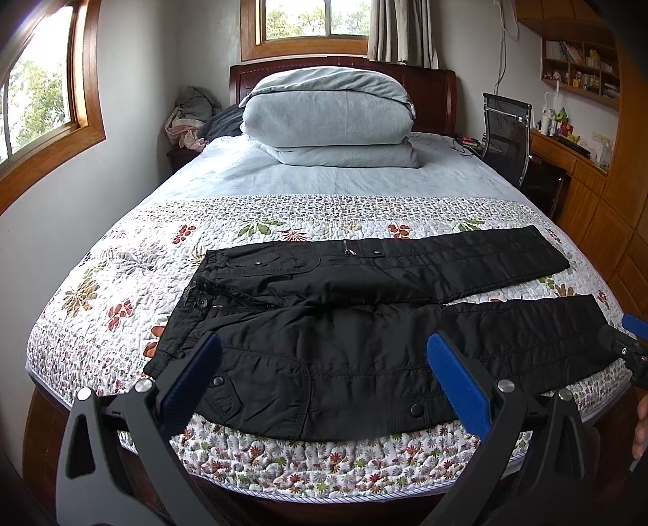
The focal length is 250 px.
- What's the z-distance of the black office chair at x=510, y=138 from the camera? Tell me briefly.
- 1068 mm, roughly.
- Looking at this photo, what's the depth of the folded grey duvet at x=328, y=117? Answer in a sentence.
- It's 844 mm away.
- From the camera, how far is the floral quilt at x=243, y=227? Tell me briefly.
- About 644 mm from the camera.
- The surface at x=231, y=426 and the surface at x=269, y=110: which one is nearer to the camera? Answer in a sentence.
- The surface at x=231, y=426 is nearer.
